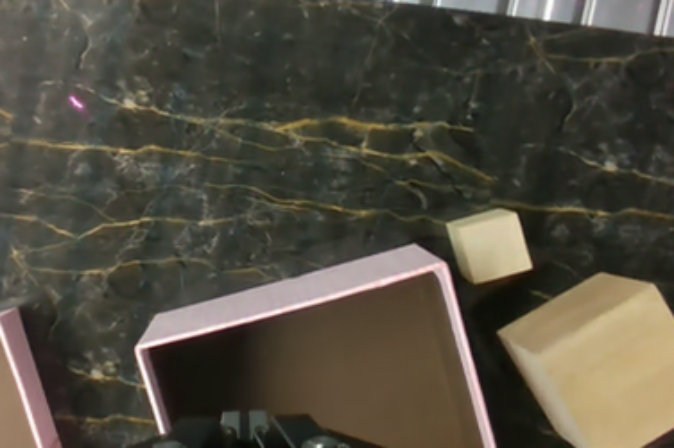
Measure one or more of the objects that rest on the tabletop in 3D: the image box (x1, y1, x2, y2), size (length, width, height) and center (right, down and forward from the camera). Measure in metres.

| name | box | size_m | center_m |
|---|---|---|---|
| small wooden cube | [446, 210, 532, 285] | [0.033, 0.033, 0.030] | [0.075, 0.010, 0.428] |

